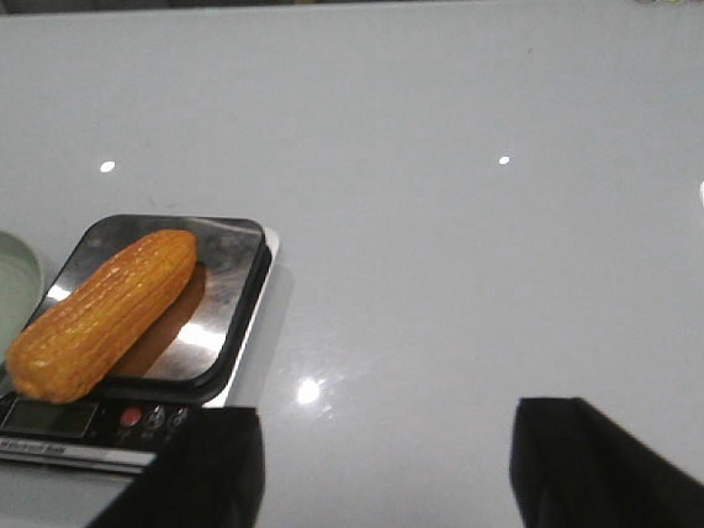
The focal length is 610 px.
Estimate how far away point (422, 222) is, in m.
0.478
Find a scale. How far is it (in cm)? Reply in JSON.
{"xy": [180, 367], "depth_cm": 36.0}
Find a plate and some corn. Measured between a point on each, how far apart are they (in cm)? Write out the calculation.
Plate: pixel (12, 274), depth ≈ 46.8 cm
Corn: pixel (64, 352), depth ≈ 32.9 cm
Offset across the image ≈ 11.7 cm
Depth offset = 46.8 − 32.9 = 13.9 cm
Total distance = √(offset across the image² + depth offset²) = √(11.7² + 13.9²) = 18.2 cm
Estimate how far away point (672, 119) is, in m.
0.537
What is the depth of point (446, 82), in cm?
61.5
